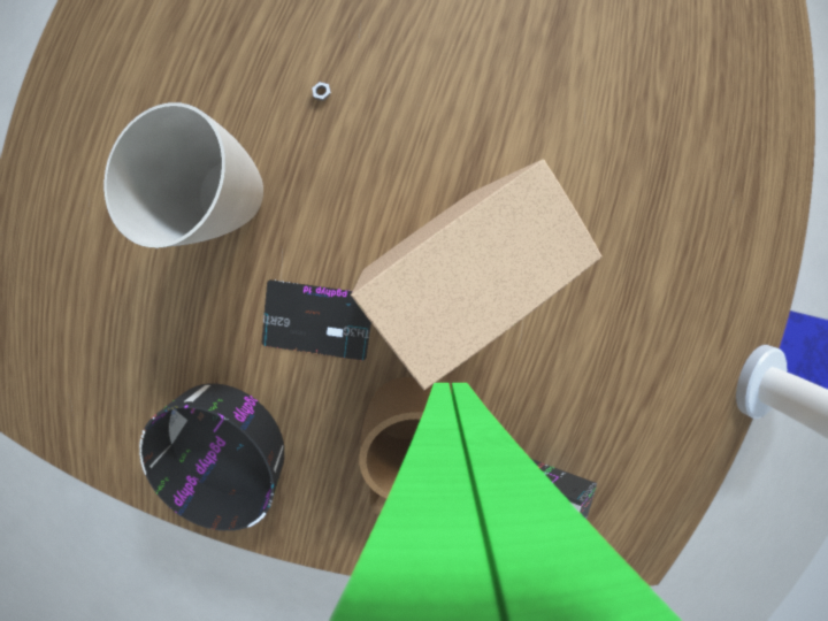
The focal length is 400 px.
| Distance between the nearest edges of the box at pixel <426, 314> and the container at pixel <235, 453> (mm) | 136 |
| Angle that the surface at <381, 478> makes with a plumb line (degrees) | 1 |
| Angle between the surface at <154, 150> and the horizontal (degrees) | 86 |
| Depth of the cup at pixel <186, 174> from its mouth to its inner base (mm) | 111 |
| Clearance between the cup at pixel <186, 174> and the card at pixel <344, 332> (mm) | 48 |
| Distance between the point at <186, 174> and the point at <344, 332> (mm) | 174 |
